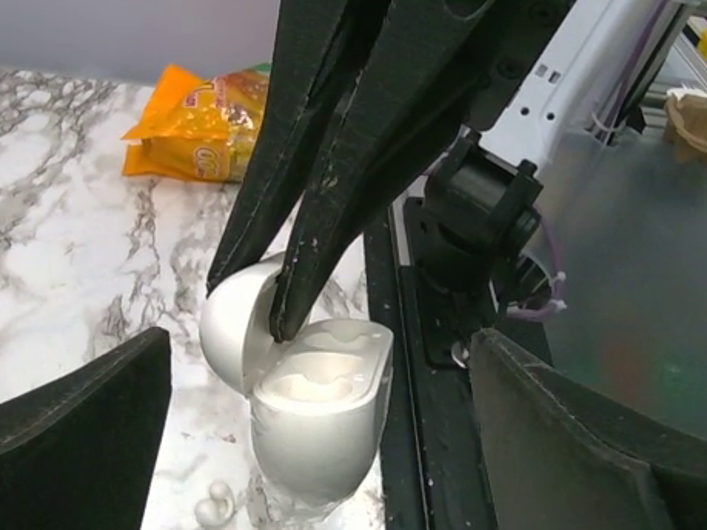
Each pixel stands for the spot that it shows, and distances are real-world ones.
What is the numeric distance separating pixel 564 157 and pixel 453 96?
2.116 feet

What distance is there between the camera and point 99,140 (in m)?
0.60

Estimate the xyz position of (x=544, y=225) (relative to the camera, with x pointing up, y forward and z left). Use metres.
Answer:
(0.042, 0.643, -0.203)

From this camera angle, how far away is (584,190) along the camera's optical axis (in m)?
0.70

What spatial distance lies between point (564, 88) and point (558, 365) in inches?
9.23

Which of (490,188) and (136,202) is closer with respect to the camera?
(490,188)

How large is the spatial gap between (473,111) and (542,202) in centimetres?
53.7

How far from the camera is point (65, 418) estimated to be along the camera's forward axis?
0.302ft

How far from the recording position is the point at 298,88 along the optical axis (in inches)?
4.62

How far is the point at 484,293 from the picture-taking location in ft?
1.79

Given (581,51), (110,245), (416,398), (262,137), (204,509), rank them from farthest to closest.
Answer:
(110,245) > (416,398) > (581,51) > (204,509) > (262,137)

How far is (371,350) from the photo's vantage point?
135mm

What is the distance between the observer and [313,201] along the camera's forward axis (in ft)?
0.40

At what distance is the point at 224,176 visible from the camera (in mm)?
581

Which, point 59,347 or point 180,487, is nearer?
point 180,487

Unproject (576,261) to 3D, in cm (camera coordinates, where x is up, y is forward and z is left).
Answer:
(0.4, 61.7, -22.8)

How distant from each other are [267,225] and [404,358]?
1.269 feet

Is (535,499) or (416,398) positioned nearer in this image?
(535,499)

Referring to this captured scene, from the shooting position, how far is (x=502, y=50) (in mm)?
143

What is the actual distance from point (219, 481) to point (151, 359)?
11.85 inches

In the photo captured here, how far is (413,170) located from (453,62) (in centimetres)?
2.9

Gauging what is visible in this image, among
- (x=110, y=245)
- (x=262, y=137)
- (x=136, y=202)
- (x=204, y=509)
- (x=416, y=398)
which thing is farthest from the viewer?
(x=136, y=202)

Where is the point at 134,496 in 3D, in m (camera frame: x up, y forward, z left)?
(-0.048, 0.123, 0.045)
